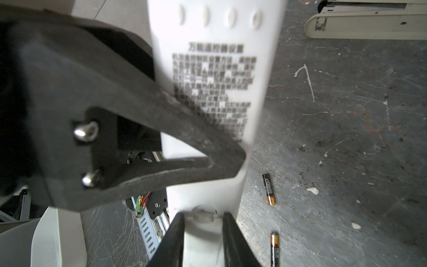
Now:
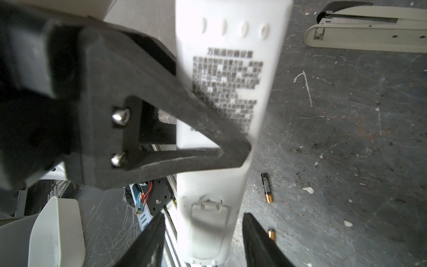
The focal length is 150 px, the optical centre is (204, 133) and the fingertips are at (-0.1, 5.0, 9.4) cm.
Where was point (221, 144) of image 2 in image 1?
[211, 154]
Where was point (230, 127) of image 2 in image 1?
[220, 134]
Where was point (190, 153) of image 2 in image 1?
[177, 164]
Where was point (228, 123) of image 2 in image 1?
[218, 129]
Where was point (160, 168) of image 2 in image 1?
[143, 183]
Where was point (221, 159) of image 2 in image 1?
[212, 170]
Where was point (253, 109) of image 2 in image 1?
[247, 112]
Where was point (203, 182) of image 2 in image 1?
[195, 193]
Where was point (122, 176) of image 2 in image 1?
[98, 196]
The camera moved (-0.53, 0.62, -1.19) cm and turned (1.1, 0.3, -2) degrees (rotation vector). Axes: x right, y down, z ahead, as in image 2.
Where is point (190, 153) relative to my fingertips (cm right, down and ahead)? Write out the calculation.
Match in image 1: (177, 164)
Lens distortion: small
Without the rotation = (177, 164) rotated by (-1.1, -0.3, 2) degrees = (175, 166)
Disparity in x = 175 - 190 = -15 px
Pixels from centre = 175 - 204 = -29 px
Depth = (focal length · move right - pixels from centre · move ahead) / disparity = (150 · (-0.53) - (-29) · (-1.19)) / (-15) = (-79.5 - 34.51) / (-15) = -114.01 / (-15) = 7.6 cm
Right of the camera = (x - centre x) · depth / focal length = (190 - 204) · 7.6 / 150 = -0.7 cm
Down from the camera = (y - centre y) · depth / focal length = (153 - 133) · 7.6 / 150 = 1.0 cm
Offset = (right, down, depth) - fingertips = (-0.7, 1.0, 7.6) - (-0.1, 5.0, 9.4) = (-0.6, -4.0, -1.8) cm
If I closed now, would that point be between the fingertips? no
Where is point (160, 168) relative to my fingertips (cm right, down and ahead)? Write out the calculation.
Match in image 1: (143, 183)
Lens distortion: small
Without the rotation = (143, 183) rotated by (-1.1, -0.3, 2) degrees = (140, 184)
Disparity in x = 140 - 160 = -20 px
Pixels from centre = 140 - 204 = -64 px
Depth = (focal length · move right - pixels from centre · move ahead) / disparity = (150 · (-0.53) - (-64) · (-1.19)) / (-20) = (-79.5 - 76.16) / (-20) = -155.66 / (-20) = 7.8 cm
Right of the camera = (x - centre x) · depth / focal length = (160 - 204) · 7.8 / 150 = -2.3 cm
Down from the camera = (y - centre y) · depth / focal length = (168 - 133) · 7.8 / 150 = 1.8 cm
Offset = (right, down, depth) - fingertips = (-2.3, 1.8, 7.8) - (-0.1, 5.0, 9.4) = (-2.2, -3.2, -1.6) cm
If I closed now, would that point be between the fingertips? no
